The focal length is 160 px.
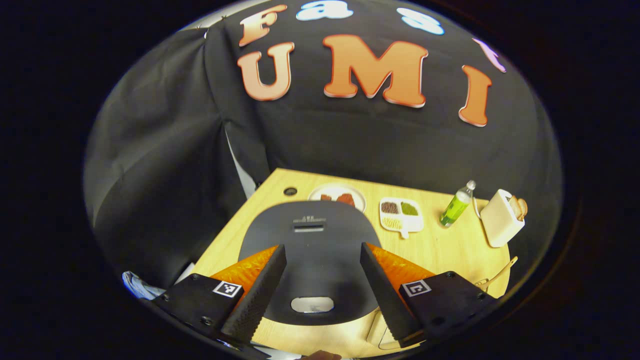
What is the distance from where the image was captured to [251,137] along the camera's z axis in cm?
84.7

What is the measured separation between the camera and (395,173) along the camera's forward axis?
0.636 metres

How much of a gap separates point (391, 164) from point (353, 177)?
195mm

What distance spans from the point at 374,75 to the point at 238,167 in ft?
3.479

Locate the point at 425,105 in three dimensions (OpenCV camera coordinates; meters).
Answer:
(0.364, -0.299, 0.398)

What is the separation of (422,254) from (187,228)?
41.82 inches

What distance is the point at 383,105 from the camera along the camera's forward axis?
0.461m

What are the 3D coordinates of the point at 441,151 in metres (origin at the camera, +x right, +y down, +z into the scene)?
(0.483, -0.138, 0.486)

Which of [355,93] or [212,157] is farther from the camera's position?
[212,157]

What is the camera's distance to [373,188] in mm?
652

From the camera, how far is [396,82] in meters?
0.383

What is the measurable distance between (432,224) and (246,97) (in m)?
1.046

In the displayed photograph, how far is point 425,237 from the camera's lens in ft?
1.353

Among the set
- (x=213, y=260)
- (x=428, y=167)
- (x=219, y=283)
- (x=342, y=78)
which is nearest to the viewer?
(x=219, y=283)

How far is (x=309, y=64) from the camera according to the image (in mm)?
435

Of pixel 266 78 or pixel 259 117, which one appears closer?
pixel 266 78

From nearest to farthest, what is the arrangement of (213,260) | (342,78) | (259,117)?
1. (213,260)
2. (342,78)
3. (259,117)

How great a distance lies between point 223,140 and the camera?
0.834 meters

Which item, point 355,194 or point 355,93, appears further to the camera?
point 355,194

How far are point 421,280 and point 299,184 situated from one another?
65.1cm

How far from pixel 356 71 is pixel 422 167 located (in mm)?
492

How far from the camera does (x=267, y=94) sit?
0.581 metres

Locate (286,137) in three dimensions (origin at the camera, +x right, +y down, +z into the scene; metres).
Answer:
(-0.151, -0.240, 0.709)
